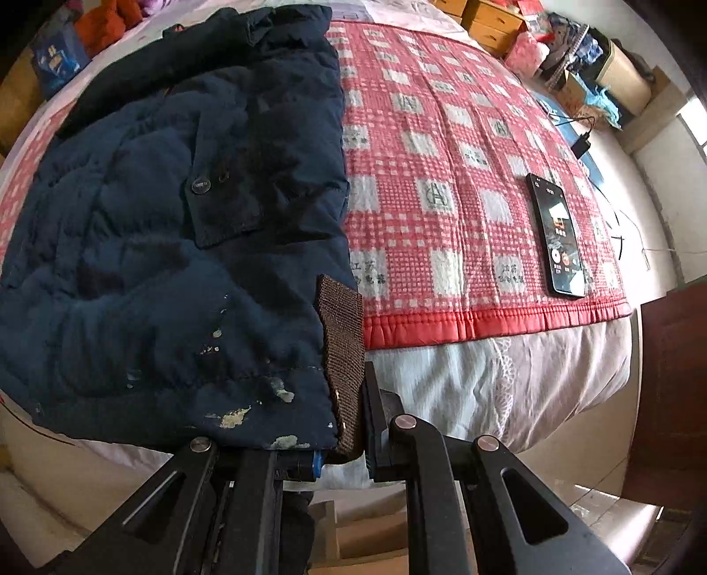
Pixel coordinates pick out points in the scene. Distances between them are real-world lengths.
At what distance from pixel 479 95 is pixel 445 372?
460 millimetres

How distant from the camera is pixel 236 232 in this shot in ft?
0.68

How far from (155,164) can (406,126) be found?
0.29 metres

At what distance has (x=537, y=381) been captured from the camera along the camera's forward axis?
0.23m

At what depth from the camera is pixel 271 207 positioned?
20.8cm

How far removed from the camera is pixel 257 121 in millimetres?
230

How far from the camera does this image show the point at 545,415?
0.730ft

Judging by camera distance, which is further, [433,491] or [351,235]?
[351,235]

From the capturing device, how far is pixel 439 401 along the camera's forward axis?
0.21m

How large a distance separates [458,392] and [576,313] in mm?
214

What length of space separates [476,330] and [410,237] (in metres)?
0.11

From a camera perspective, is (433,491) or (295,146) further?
(295,146)

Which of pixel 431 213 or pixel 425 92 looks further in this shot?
pixel 425 92

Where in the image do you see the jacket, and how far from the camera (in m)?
[176,247], 0.194 m

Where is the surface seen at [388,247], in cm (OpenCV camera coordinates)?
(3.7, -4.4, 23.5)

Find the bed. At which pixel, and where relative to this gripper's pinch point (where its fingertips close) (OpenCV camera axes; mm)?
(486, 376), offset (129, 37, 92)

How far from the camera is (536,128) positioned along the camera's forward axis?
336 mm

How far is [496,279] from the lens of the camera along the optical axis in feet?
0.82

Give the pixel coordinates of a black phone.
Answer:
(559,234)

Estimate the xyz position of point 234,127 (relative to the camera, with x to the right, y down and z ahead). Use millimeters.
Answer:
(-120, -182, 231)
